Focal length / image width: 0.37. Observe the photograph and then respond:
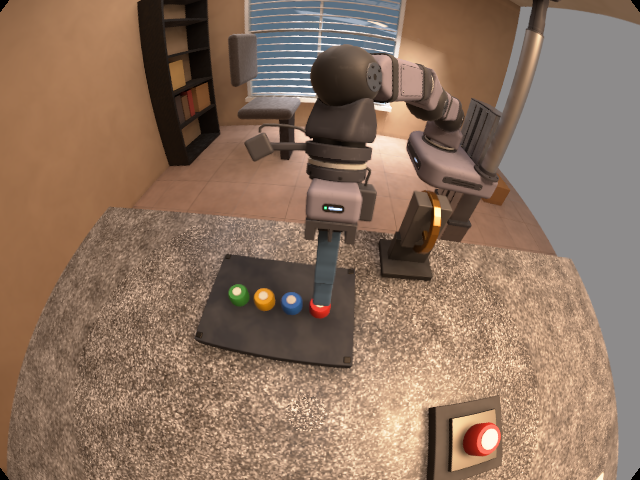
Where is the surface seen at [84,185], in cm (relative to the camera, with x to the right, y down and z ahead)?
(-192.5, -44.6, 121.1)

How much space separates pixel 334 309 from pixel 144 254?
49.4 centimetres

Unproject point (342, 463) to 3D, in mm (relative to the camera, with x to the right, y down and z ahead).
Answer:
(35, 348, 251)

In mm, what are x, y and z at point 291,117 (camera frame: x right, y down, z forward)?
(-297, -1279, 2233)

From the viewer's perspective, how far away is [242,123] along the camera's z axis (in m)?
3.194

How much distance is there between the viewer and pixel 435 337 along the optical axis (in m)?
0.404

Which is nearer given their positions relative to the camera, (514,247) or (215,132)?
(514,247)

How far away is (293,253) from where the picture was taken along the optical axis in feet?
1.737

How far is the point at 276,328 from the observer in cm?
38.5

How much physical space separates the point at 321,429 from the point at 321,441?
0.021 m

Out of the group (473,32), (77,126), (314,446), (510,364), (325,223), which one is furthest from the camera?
(473,32)

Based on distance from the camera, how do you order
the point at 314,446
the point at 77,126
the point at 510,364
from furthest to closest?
1. the point at 77,126
2. the point at 510,364
3. the point at 314,446

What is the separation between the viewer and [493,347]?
0.379 meters

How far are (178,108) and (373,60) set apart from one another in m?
2.727

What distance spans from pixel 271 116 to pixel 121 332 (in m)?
2.198

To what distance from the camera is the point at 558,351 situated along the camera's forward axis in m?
0.342

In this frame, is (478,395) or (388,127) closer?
(478,395)

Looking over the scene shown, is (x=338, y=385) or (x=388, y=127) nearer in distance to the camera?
(x=338, y=385)

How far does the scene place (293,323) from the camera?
394mm

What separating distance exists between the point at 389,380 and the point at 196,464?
366mm

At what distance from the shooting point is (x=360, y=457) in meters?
0.257

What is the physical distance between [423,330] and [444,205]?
0.801ft

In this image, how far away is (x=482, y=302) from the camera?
17.94 inches
